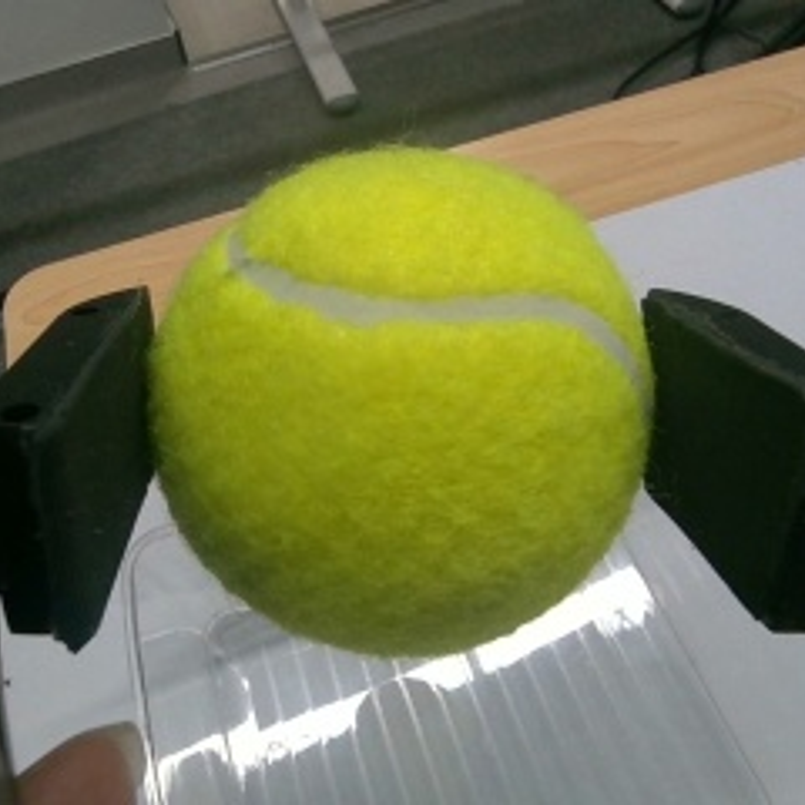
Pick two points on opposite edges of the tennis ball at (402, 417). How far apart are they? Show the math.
Actual span: about 5.6 cm
Endpoints: (402, 145), (402, 655)
Span in the image = 655 - 145 = 510 px
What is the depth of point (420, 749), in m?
0.224
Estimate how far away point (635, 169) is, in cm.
40.1
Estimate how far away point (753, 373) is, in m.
0.078
